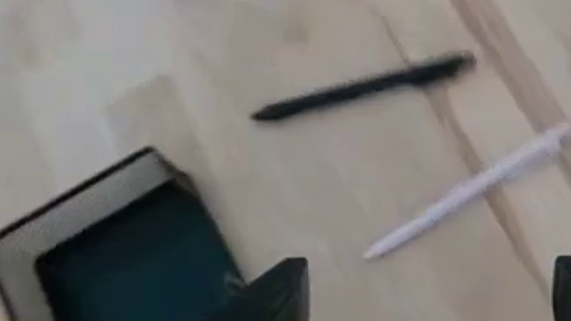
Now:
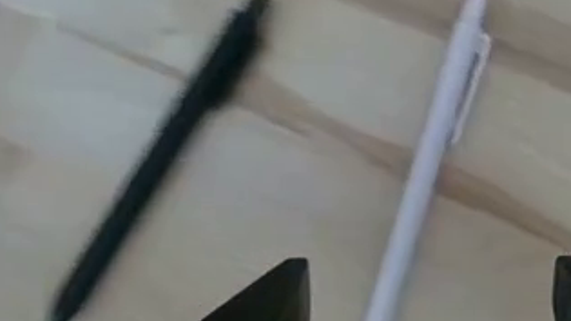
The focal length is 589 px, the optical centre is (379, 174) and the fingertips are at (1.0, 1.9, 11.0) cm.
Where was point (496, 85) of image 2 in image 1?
[547, 170]
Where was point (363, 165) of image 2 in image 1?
[456, 156]
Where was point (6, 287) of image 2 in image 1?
[246, 86]
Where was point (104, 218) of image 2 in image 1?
[315, 92]
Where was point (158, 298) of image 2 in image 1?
[313, 151]
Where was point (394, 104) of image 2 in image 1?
[493, 142]
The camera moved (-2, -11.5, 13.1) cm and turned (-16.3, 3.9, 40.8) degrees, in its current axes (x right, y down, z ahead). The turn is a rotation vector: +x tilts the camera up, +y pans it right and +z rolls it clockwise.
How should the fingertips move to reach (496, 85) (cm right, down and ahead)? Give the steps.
Match in image 1: (547, 170)
Lens distortion: small
Corrected for the turn = (547, 170) rotated by (16.3, -3.9, -40.8) degrees = (412, -90)
Shift in y = -90 - 85 = -175 px
Pixels from centre = -90 - 174 = -264 px
Depth = (focal length × move down - pixels from centre × move ahead) / shift = (589 × (-11.5) - (-264) × 13.1) / (-175) = (-6773.5 - (-3458.4)) / (-175) = -3315.1 / (-175) = 18.9 cm
Right of the camera = (x - centre x) × depth / focal length = (496 - 379) × 18.9 / 589 = 3.8 cm
Down from the camera = (y - centre y) × depth / focal length = (85 - 174) × 18.9 / 589 = -2.9 cm
From the fingertips = (right, down, depth) - fingertips = (3.8, -2.9, 18.9) - (1.0, 1.9, 11.0) = (2.8, -4.8, 7.9) cm
Between the fingers? no
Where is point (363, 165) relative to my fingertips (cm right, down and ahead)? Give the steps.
Match in image 1: (456, 156)
Lens distortion: small
Corrected for the turn = (456, 156) rotated by (16.3, -3.9, -40.8) degrees = (330, -39)
Shift in y = -39 - 165 = -204 px
Pixels from centre = -39 - 174 = -213 px
Depth = (focal length × move down - pixels from centre × move ahead) / shift = (589 × (-11.5) - (-213) × 13.1) / (-204) = (-6773.5 - (-2790.3)) / (-204) = -3983.2 / (-204) = 19.5 cm
Right of the camera = (x - centre x) × depth / focal length = (363 - 379) × 19.5 / 589 = -0.5 cm
Down from the camera = (y - centre y) × depth / focal length = (165 - 174) × 19.5 / 589 = -0.3 cm
From the fingertips = (right, down, depth) - fingertips = (-0.5, -0.3, 19.5) - (1.0, 1.9, 11.0) = (-1.5, -2.2, 8.5) cm
Between the fingers? no
